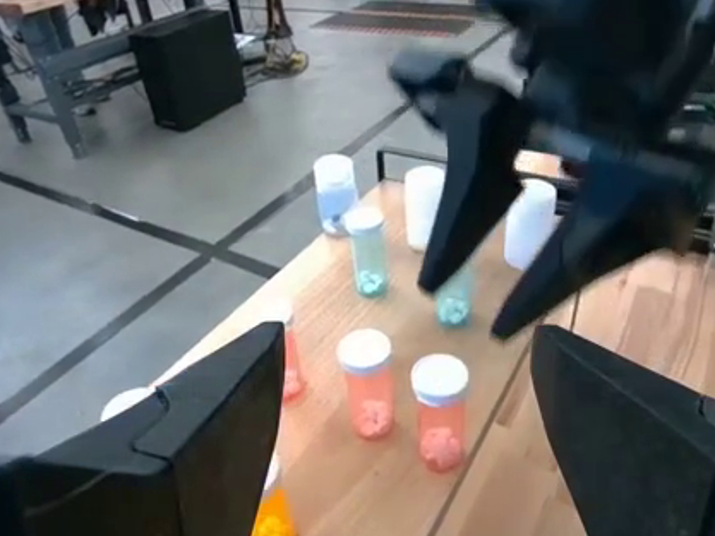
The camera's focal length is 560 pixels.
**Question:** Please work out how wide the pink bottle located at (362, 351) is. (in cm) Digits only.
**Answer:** 2.3

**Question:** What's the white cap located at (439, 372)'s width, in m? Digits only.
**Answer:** 0.026

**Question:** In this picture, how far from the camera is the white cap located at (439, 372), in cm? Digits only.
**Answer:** 25.8

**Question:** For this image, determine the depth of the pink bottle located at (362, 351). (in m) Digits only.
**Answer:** 0.277

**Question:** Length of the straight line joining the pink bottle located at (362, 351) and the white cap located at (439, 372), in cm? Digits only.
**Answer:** 4.1

